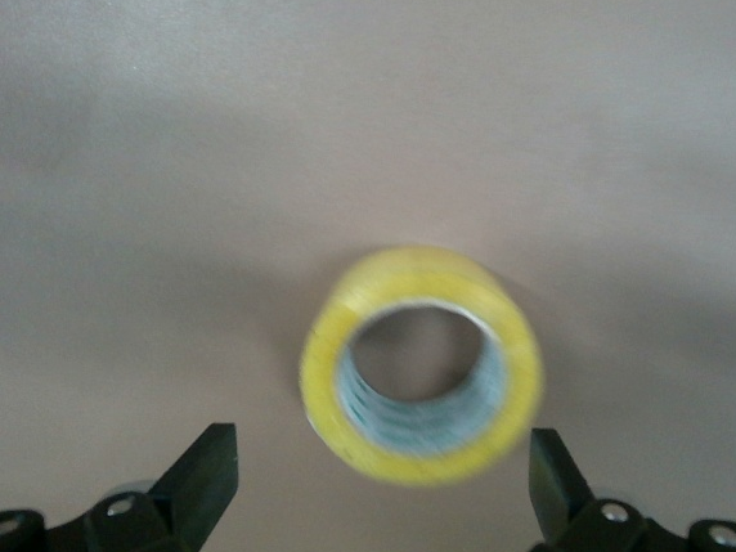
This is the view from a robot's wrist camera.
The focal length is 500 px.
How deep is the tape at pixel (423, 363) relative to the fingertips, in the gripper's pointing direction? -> 11.3 cm
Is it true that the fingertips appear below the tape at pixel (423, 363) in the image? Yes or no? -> yes
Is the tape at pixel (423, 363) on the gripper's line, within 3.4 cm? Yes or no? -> yes
